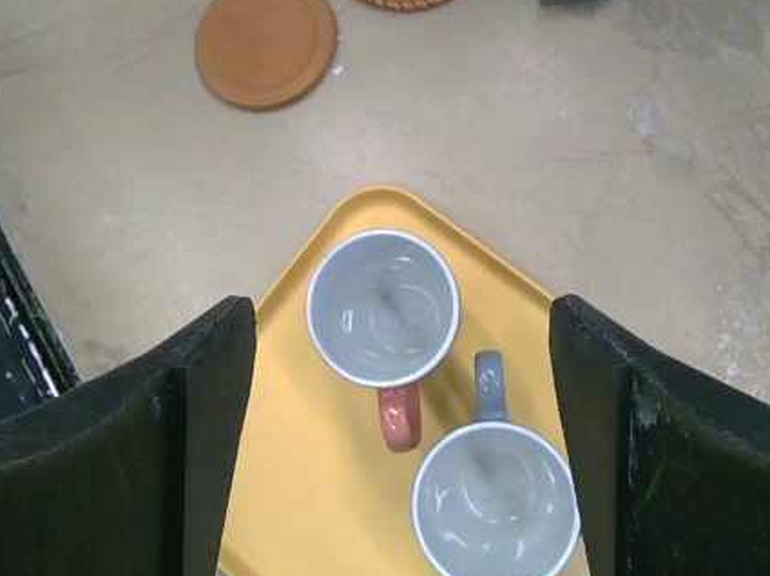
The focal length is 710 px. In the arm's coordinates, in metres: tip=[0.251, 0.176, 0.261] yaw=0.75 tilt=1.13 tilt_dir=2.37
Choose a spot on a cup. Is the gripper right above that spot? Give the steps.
Cup: pixel (493, 495)
Going straight down, the gripper lands at: (463, 366)
Gap right in the picture ≈ 0.014 m
Gap up in the picture ≈ -0.065 m
Picture right, in the arm's axes = (cos(yaw), sin(yaw)) = (cos(0.75), sin(0.75)) = (0.732, 0.682)
Picture up, in the arm's axes = (-sin(yaw), cos(yaw)) = (-0.682, 0.732)
Move = gap right × picture right + gap up × picture up = 0.014 × (0.732, 0.682) + (-0.065) × (-0.682, 0.732) = (0.055, -0.038) m
Target = tip + move = (0.251, 0.176) + (0.055, -0.038) = (0.306, 0.138) m
Length of the move = √(0.055² + (-0.038)²) = 0.067 m
Lined up (within 0.02 m)? 0.067 ≥ 0.02, so no
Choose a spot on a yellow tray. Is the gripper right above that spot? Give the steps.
Yellow tray: pixel (319, 544)
Going straight down, the gripper lands at: (463, 366)
Gap right in the picture ≈ -0.080 m
Gap up in the picture ≈ -0.093 m
Picture right, in the arm's axes = (cos(yaw), sin(yaw)) = (cos(0.75), sin(0.75)) = (0.732, 0.682)
Picture up, in the arm's axes = (-sin(yaw), cos(yaw)) = (-0.682, 0.732)
Move = gap right × picture right + gap up × picture up = -0.080 × (0.732, 0.682) + (-0.093) × (-0.682, 0.732) = (0.005, -0.123) m
Target = tip + move = (0.251, 0.176) + (0.005, -0.123) = (0.256, 0.053) m
Length of the move = √(0.005² + (-0.123)²) = 0.123 m
Lined up (within 0.02 m)? 0.123 ≥ 0.02, so no
